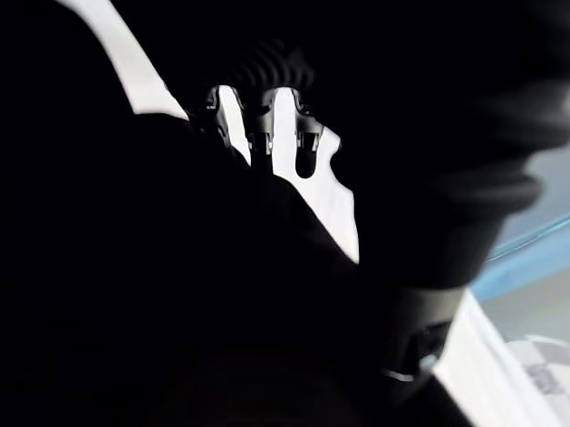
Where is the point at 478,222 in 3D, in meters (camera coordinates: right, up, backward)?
(0.043, -0.002, -0.060)

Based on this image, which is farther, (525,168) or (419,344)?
(419,344)

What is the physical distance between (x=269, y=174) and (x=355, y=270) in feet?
0.238

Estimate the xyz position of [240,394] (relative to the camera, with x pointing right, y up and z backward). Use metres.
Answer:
(-0.013, -0.053, -0.080)

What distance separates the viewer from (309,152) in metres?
0.158

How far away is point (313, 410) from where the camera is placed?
0.076 metres

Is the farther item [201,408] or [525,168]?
[201,408]

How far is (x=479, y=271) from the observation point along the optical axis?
0.070 m

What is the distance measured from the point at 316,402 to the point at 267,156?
0.383ft

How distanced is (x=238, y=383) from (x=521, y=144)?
9.2 centimetres

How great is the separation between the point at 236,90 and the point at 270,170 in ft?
0.235

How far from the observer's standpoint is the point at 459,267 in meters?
0.066

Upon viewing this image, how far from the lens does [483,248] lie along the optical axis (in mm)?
64

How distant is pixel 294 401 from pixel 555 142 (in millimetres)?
87

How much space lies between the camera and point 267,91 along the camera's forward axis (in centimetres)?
8.7

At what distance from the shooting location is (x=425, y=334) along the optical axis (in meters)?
0.077

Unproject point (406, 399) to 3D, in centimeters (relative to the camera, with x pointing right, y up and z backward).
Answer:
(3.6, -5.5, -7.8)

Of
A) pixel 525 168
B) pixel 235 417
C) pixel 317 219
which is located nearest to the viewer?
pixel 525 168

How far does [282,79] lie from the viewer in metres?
0.074

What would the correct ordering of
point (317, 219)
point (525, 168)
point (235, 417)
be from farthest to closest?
point (317, 219)
point (235, 417)
point (525, 168)

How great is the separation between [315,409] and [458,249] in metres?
0.058

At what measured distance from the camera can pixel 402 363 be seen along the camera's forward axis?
0.082 meters
